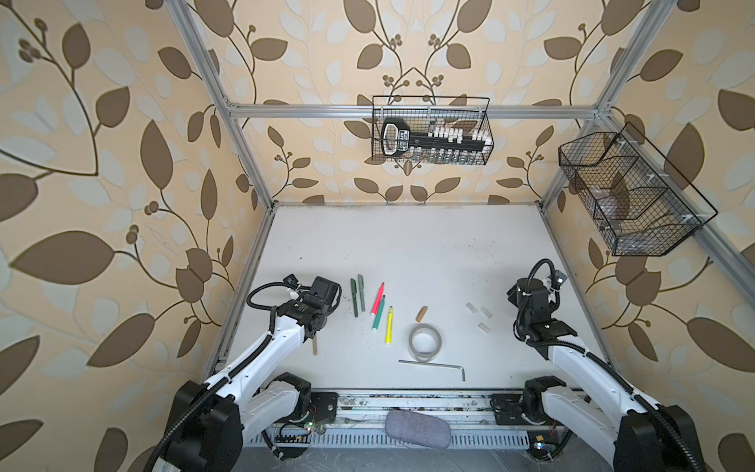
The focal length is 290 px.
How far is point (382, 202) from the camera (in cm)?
125.7
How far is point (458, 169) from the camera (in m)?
1.13
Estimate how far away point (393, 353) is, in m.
0.85
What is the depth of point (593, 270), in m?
0.97
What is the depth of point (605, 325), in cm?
92.6
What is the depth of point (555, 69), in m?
0.84
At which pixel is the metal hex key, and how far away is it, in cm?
(435, 364), 82.3 cm
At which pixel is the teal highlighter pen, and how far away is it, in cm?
(382, 305), 93.8 cm
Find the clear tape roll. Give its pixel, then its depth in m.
(425, 342), 0.863 m
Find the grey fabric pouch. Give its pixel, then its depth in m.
(413, 428), 0.694 m
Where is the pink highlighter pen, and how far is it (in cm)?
(375, 308), 92.4 cm
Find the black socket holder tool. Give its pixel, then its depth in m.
(397, 139), 0.852 m
